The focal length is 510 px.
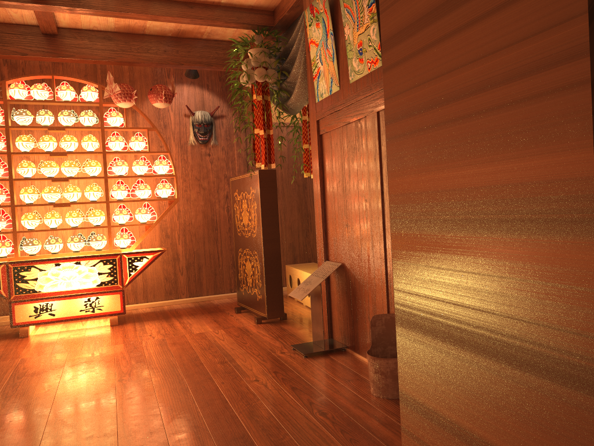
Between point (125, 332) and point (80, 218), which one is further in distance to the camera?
point (80, 218)

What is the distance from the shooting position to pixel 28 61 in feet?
16.7

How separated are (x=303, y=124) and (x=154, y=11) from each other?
1762mm

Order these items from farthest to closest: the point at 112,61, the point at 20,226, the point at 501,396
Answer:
the point at 20,226, the point at 112,61, the point at 501,396

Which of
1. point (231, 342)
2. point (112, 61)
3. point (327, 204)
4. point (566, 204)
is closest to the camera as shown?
point (566, 204)

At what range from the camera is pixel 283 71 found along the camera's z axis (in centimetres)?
408

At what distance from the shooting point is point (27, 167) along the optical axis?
4500 mm

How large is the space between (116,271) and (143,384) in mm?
1946

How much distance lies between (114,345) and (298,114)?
3.32m

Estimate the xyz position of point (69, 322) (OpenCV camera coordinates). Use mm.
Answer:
(-2073, 910, 4858)

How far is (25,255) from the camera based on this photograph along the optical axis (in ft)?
16.7

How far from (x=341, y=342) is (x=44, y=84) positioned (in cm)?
345

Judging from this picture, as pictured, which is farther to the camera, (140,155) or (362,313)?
(140,155)

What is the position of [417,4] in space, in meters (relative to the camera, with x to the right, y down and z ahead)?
(0.08, -0.15, 0.34)

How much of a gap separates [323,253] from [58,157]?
2680 millimetres

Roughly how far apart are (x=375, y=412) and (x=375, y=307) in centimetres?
72

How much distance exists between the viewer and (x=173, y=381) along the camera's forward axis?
290cm

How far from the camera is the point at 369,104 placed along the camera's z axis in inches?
109

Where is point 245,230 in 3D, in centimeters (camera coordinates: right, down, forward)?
(-44, 7, 451)

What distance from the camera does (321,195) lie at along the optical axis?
347 centimetres

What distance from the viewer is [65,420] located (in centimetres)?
246

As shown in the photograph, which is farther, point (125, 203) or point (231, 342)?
point (125, 203)

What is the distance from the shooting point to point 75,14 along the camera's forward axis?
3.83 metres
